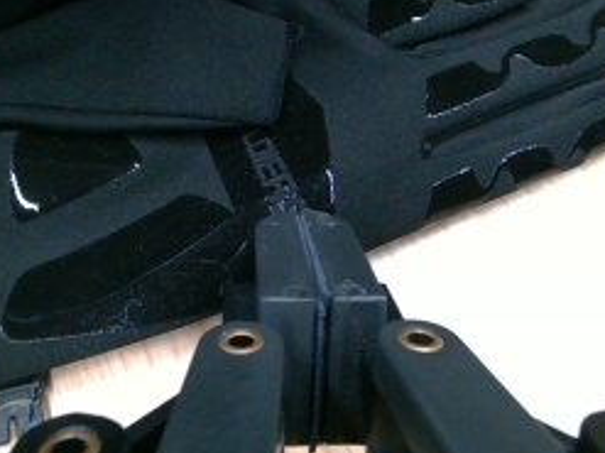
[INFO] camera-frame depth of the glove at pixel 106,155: 132 mm
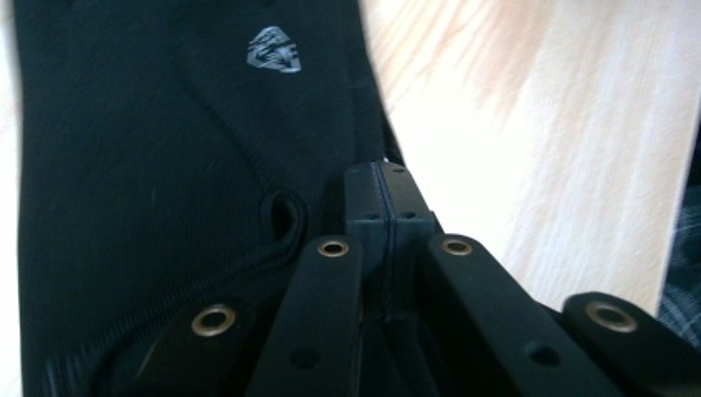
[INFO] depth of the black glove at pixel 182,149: 102 mm
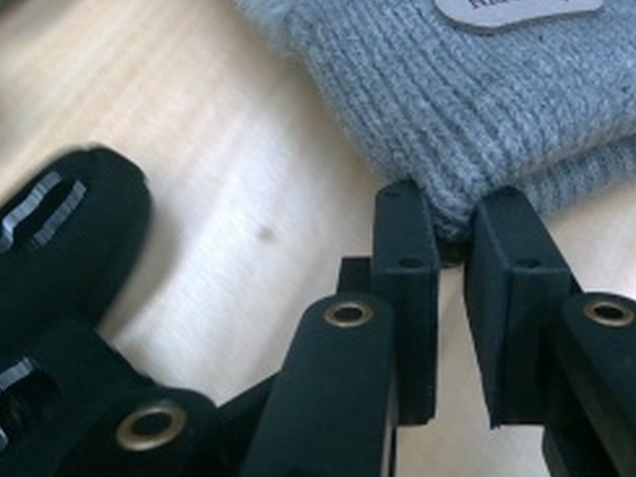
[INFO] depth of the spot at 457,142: 95 mm
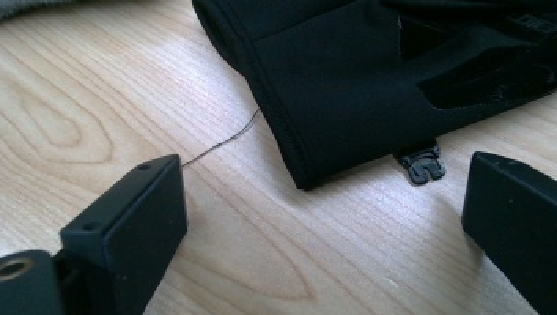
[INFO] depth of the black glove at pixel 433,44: 118 mm
